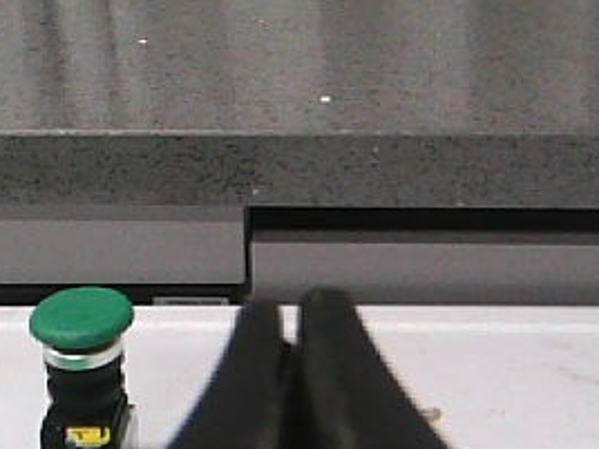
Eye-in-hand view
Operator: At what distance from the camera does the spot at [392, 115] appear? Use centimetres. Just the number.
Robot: 54.7
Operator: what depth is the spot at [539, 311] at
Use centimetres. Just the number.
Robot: 57.0
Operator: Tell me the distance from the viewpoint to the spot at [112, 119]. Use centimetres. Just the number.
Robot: 54.5
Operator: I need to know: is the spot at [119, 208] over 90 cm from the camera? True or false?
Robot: False.
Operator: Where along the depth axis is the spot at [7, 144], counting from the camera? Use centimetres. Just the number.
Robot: 53.0
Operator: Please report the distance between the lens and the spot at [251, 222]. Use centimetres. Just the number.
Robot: 56.6
